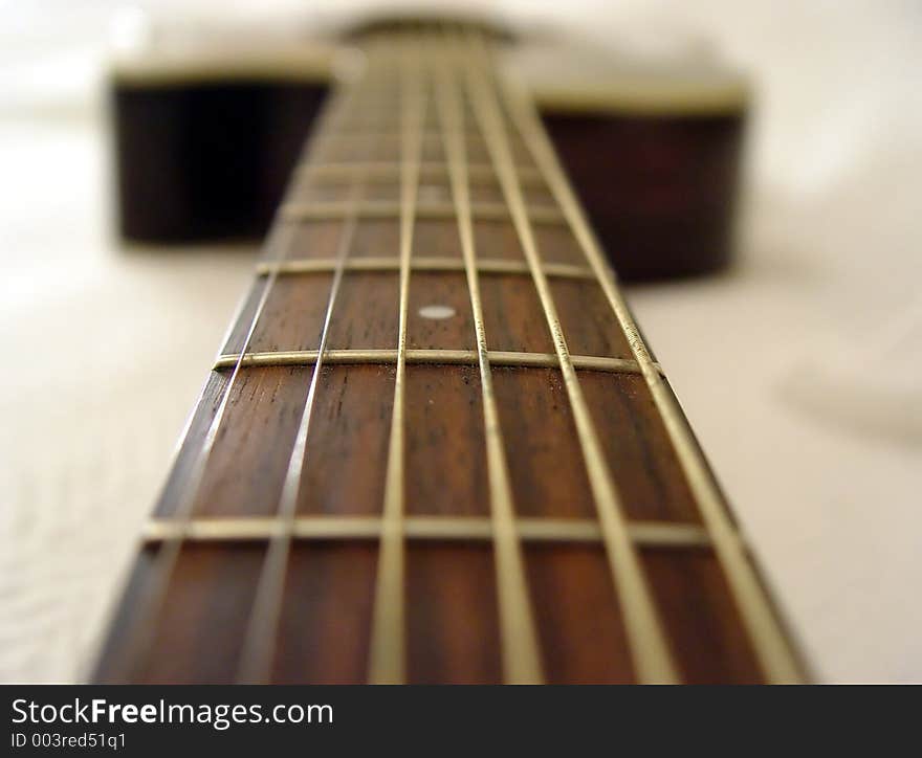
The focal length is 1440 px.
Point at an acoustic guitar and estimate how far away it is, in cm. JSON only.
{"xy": [439, 372], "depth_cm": 22.0}
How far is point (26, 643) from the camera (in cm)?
27.0
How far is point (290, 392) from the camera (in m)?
0.213
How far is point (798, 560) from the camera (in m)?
0.305
